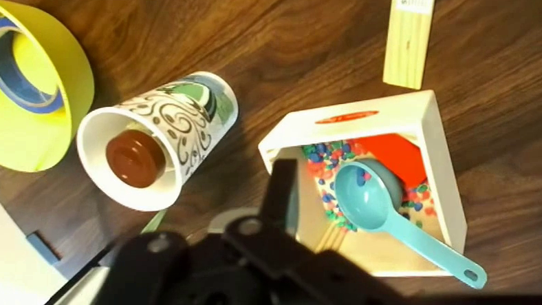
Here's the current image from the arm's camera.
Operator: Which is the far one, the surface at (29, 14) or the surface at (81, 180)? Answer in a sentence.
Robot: Given the surface at (29, 14) and the surface at (81, 180), the farther one from the lens is the surface at (81, 180).
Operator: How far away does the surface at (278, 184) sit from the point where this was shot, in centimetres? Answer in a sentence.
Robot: The distance between the lens and the surface at (278, 184) is 14.0 centimeters.
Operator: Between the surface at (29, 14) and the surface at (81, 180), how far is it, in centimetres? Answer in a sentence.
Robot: Measured point to point, the surface at (81, 180) and the surface at (29, 14) are 22.3 centimeters apart.
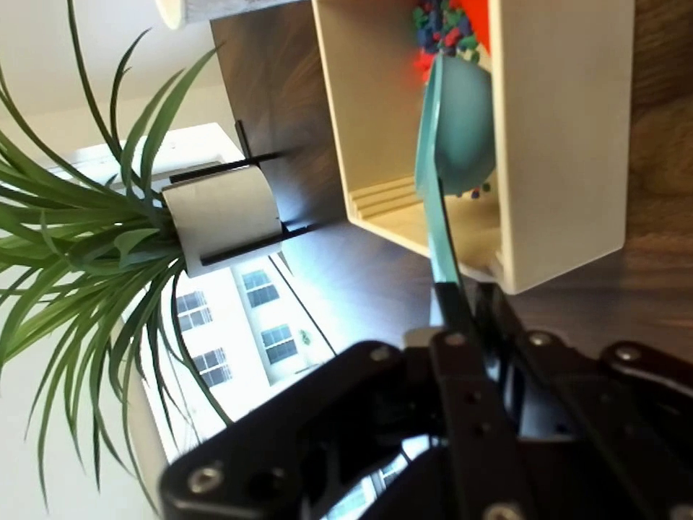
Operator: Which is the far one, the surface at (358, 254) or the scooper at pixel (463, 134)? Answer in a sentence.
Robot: Given the surface at (358, 254) and the scooper at pixel (463, 134), the farther one from the lens is the surface at (358, 254).
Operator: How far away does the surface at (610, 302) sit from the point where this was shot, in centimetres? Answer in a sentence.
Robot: The distance between the lens and the surface at (610, 302) is 24.1 centimeters.
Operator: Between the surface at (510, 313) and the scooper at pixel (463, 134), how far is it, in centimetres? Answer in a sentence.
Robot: Measured point to point, the scooper at pixel (463, 134) and the surface at (510, 313) are 9.2 centimeters apart.
